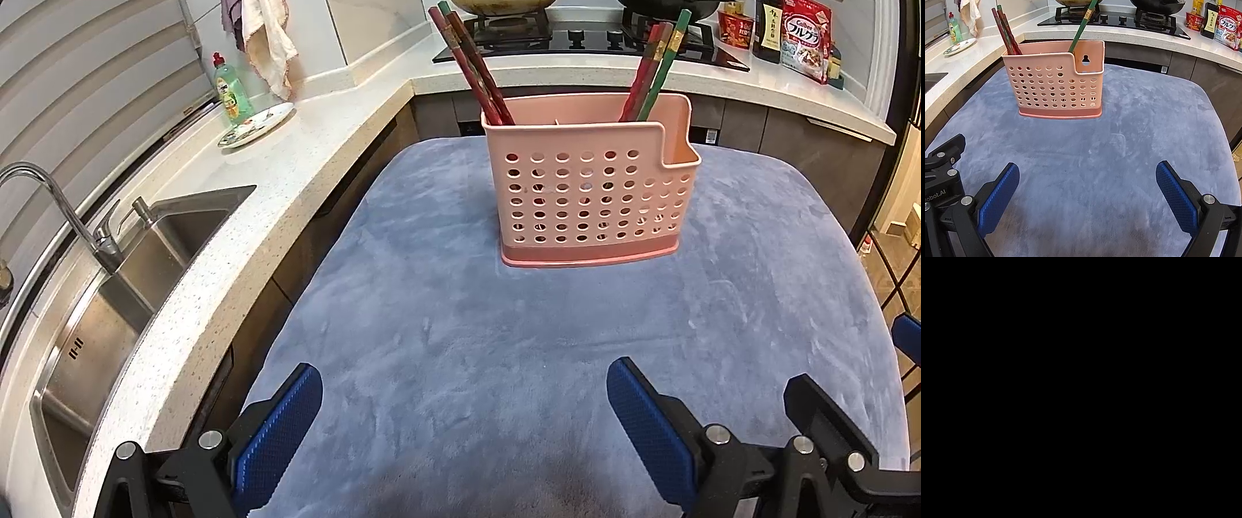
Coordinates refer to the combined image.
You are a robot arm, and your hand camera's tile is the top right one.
In this picture, how far from the camera is the pink perforated utensil holder @ (1057, 83)? Answer in a sentence.
=> Looking through the camera, the pink perforated utensil holder @ (1057, 83) is about 29.4cm away.
Estimate depth: the surface at (1053, 138). Answer in a sentence.
=> The surface at (1053, 138) is at a depth of 32.2cm.
What's the depth of the grey-blue cloth-covered table @ (1114, 146) in this frame? Answer in a sentence.
=> The distance between the lens and the grey-blue cloth-covered table @ (1114, 146) is 30.5cm.
The grey-blue cloth-covered table @ (1114, 146) and the surface at (1053, 138): distance? Answer in a sentence.
=> The straight-line distance between the grey-blue cloth-covered table @ (1114, 146) and the surface at (1053, 138) is 11.7cm.
Quick one: depth of the surface at (1201, 210)? Answer in a sentence.
=> The camera sees the surface at (1201, 210) at a depth of 6.6cm.
